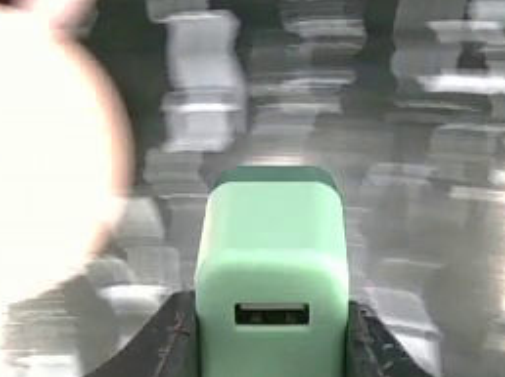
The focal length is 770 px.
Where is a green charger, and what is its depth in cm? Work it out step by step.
Position in the image: (273, 256)
Endpoints: (196, 306), (347, 306)
Size in pixels = 347 - 196 = 151 px
Actual size ~ 2.5 cm
Distance from the camera = focal length * actual size / size in pixels = 770 * 2.5 / 151 = 12.7 cm
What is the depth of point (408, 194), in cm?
30.9
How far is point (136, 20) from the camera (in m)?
0.277
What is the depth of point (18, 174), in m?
0.250
